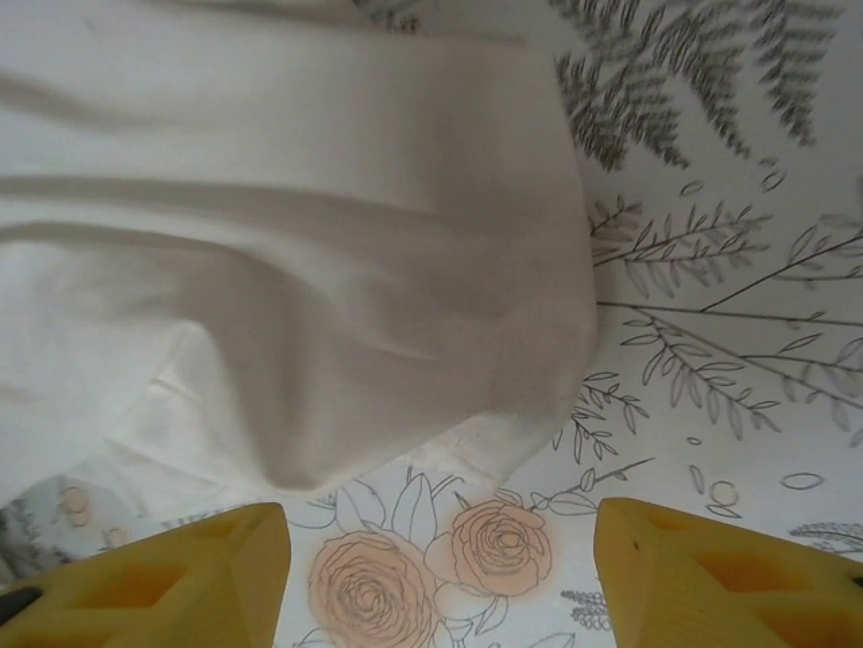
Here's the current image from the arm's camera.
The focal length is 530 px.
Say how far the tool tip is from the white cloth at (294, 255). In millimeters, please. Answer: The fingertips are 74 millimeters from the white cloth at (294, 255).
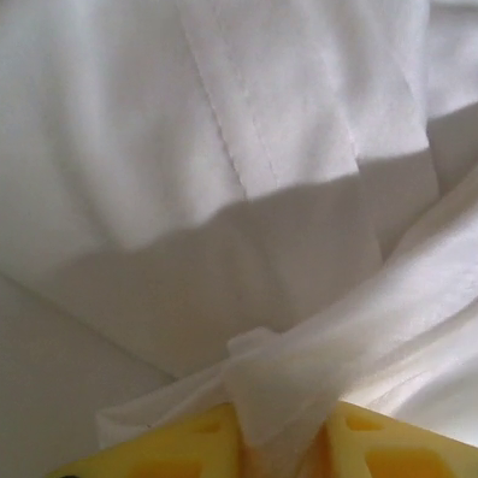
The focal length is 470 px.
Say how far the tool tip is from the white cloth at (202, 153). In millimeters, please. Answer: The fingertips are 63 millimeters from the white cloth at (202, 153).
